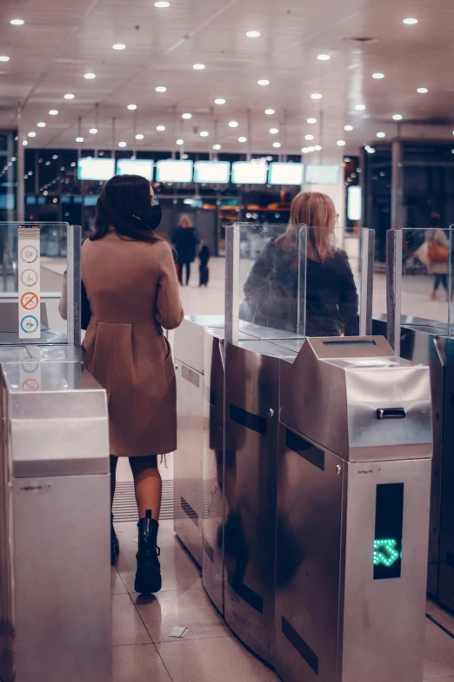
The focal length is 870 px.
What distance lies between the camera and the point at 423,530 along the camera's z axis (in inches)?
92.6

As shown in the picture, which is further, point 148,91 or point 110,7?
point 148,91

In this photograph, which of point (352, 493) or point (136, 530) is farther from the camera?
point (136, 530)

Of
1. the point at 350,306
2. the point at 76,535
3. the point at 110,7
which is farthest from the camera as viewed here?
the point at 110,7

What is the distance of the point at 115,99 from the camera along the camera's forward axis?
46.2 ft

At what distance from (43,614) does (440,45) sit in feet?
29.3

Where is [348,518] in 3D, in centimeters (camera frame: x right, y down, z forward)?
(32, 46, 225)

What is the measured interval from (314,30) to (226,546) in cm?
693

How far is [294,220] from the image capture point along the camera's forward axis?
3545mm

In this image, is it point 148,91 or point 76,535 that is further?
point 148,91

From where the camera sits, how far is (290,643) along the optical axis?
8.69ft

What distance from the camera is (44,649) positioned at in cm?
206

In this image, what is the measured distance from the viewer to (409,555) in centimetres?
235

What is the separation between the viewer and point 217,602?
323 centimetres

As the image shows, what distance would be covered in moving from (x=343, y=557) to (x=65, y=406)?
83cm

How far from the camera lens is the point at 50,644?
206 centimetres

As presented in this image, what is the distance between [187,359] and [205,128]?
562 inches

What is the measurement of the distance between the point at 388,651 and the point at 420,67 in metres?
9.71

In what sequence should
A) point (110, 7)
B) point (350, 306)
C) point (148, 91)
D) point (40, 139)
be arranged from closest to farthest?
point (350, 306) → point (110, 7) → point (148, 91) → point (40, 139)

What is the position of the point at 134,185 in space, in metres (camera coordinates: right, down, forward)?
(-0.34, -0.58, 3.22)

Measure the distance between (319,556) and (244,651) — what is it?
70 centimetres

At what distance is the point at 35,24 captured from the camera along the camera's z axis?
340 inches

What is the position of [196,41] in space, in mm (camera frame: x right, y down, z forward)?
(-325, -3243, 9406)
